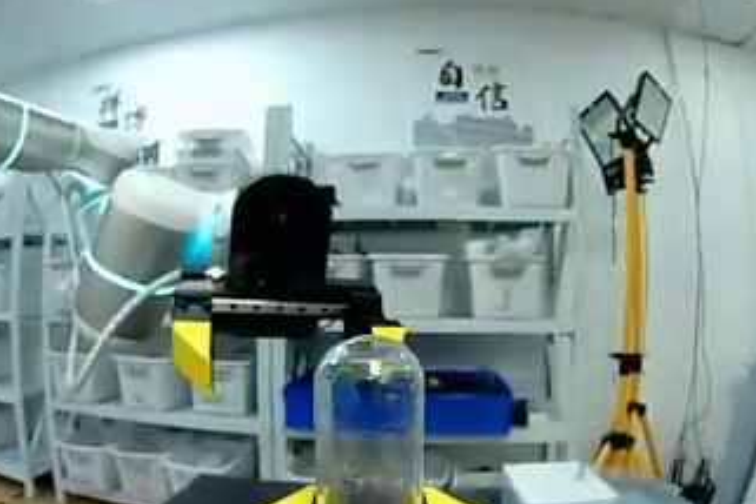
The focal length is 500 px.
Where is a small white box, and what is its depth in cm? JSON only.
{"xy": [406, 279], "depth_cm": 183.8}
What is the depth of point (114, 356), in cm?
197.7
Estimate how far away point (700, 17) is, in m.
1.96
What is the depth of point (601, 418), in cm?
220.2
